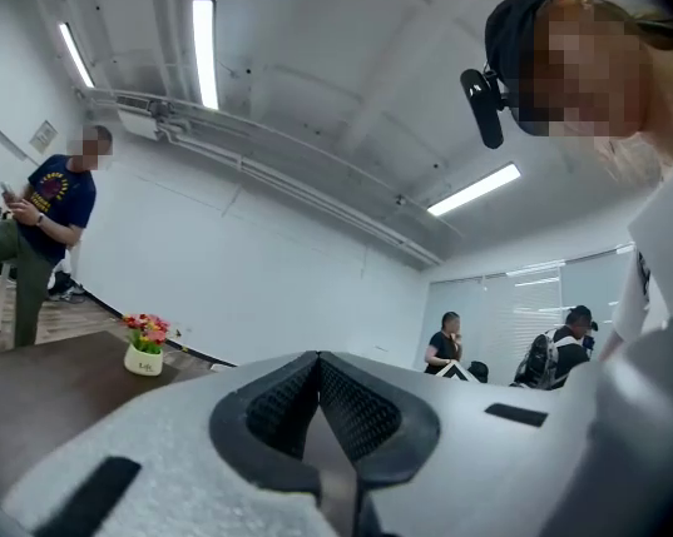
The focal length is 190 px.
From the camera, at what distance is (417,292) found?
3.68 metres

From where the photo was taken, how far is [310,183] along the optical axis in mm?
2949

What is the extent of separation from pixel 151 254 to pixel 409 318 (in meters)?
4.46

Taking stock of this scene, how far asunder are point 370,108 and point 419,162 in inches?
45.10

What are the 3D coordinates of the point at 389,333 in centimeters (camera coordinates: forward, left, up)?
(325.7, -94.9, -116.2)

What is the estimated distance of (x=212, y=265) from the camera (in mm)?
2335

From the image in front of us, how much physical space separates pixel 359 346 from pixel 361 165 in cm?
308.8

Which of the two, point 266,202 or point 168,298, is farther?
point 266,202

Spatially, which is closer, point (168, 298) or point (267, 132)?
point (168, 298)

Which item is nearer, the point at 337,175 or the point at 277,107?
the point at 277,107

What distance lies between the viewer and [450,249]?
3293 mm

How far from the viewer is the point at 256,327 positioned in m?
2.47

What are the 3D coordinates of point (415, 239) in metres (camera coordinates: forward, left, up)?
(3.605, -1.569, 0.559)

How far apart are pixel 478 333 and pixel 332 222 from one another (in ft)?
9.33

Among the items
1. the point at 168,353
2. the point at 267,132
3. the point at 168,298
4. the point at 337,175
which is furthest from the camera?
the point at 337,175

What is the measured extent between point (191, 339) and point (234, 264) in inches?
49.52

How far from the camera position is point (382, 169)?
9.882 feet

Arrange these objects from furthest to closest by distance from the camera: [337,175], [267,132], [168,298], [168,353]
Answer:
[337,175], [267,132], [168,298], [168,353]

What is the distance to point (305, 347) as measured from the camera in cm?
269.6

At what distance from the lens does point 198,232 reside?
7.544 feet

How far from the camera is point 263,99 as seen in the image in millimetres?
1988

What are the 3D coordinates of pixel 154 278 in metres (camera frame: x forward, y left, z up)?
(1.956, 2.550, -0.171)

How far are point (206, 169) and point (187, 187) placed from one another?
1.441 feet
